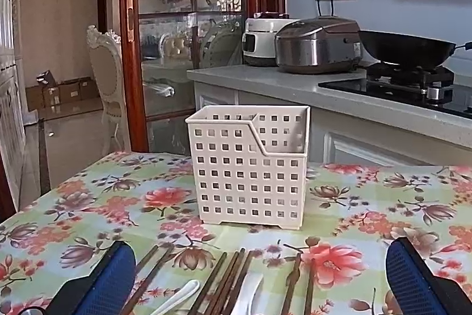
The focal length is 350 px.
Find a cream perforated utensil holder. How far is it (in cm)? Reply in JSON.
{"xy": [249, 166], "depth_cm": 43.6}
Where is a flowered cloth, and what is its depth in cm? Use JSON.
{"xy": [429, 231], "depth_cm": 43.6}
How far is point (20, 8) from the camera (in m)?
4.355
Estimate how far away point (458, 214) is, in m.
0.472
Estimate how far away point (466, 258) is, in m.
0.370
